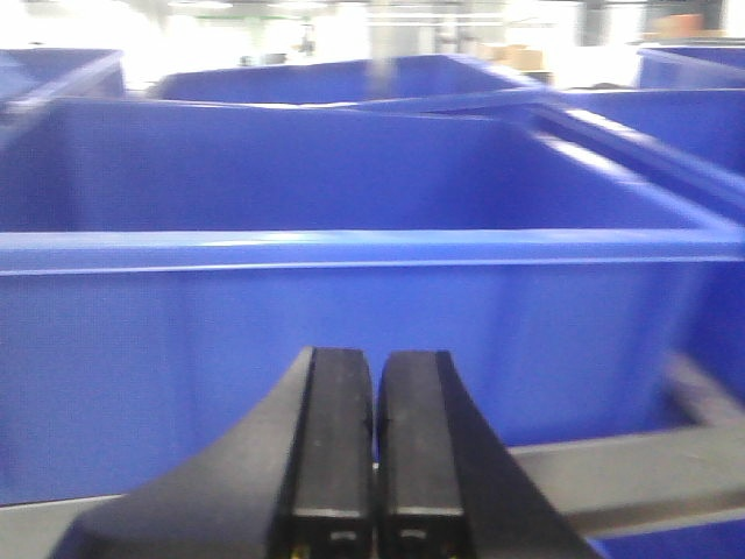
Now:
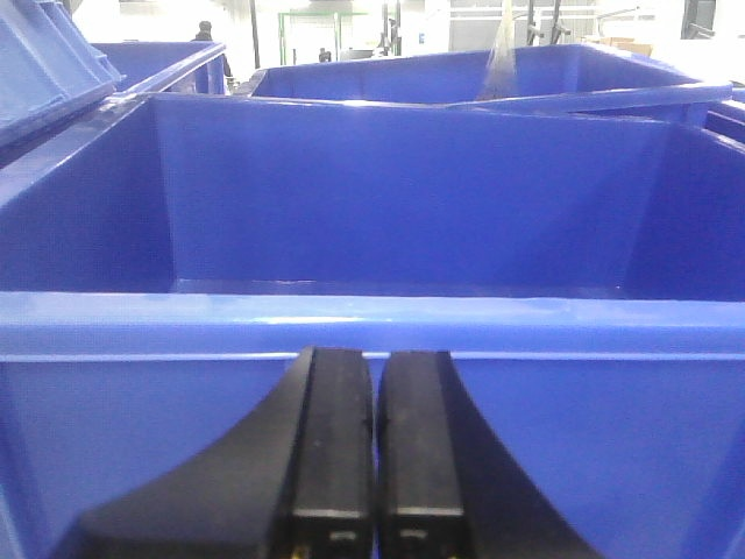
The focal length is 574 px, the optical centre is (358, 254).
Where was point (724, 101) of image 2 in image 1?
[540, 102]
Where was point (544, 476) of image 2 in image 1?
hidden
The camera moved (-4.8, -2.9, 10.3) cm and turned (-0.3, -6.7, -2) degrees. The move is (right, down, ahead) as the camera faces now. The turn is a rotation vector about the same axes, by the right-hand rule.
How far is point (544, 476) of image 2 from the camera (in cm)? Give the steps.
Same point in image 1: hidden, so can't triangulate
Depth by eye ≈ 21.9 cm
